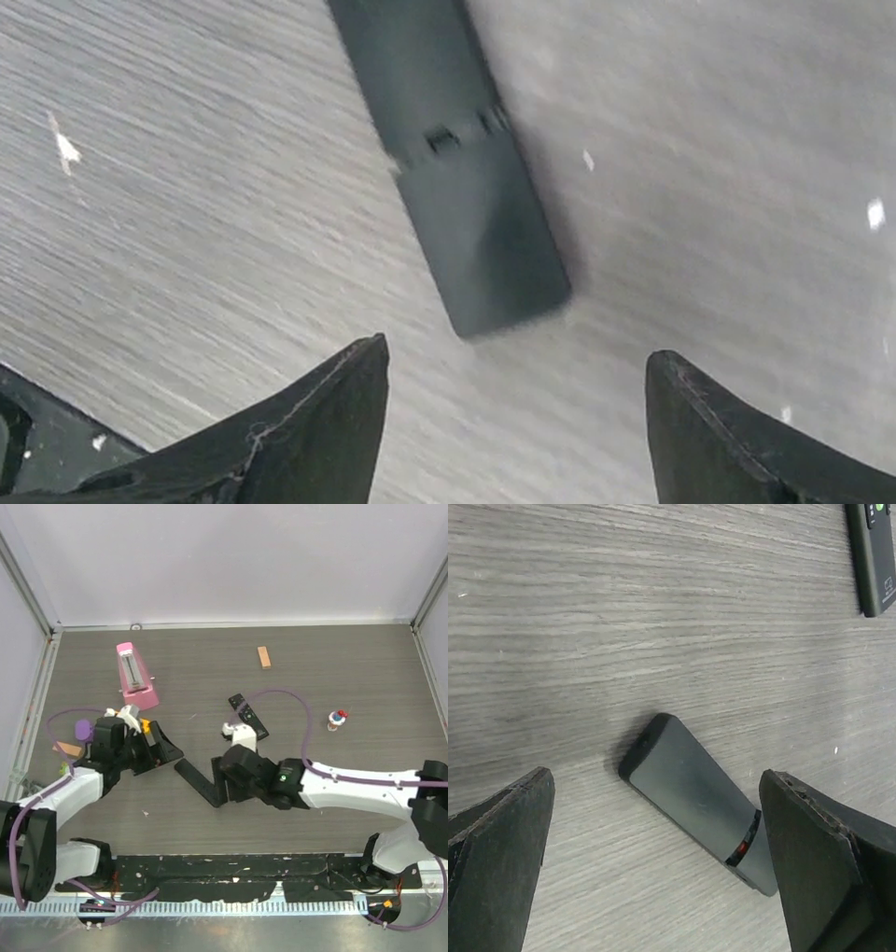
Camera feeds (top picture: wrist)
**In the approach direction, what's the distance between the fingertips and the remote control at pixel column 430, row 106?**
87 mm

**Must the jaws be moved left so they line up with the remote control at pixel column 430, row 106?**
yes

